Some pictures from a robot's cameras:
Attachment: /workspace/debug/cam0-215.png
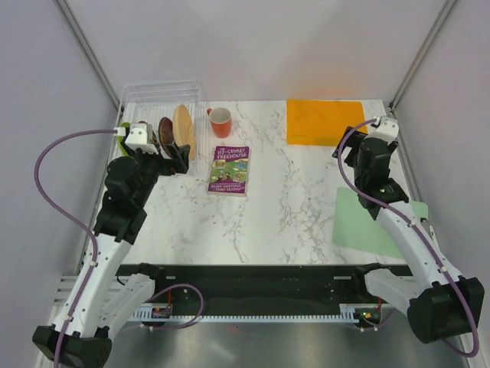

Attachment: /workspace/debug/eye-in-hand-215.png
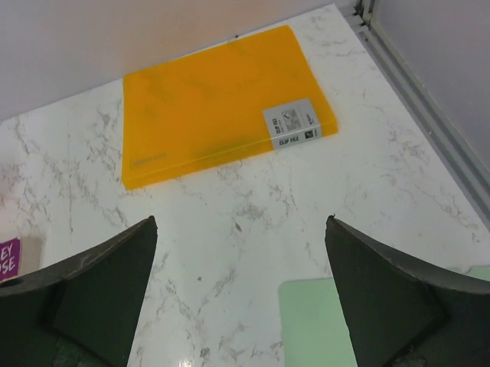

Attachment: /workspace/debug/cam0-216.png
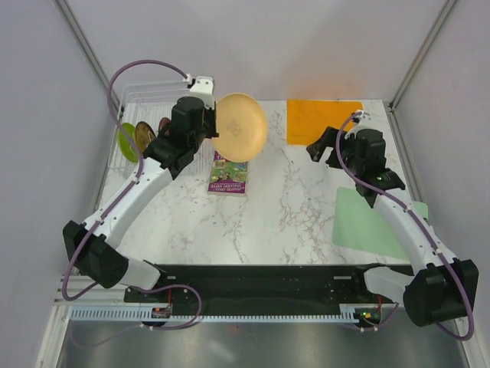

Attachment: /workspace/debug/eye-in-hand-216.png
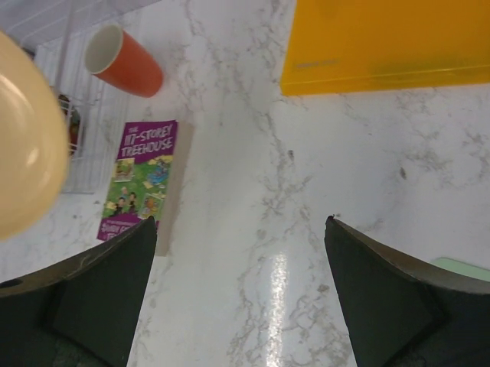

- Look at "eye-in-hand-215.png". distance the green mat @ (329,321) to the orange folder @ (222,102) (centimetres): 34.1
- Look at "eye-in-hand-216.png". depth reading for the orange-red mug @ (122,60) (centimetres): 42.9
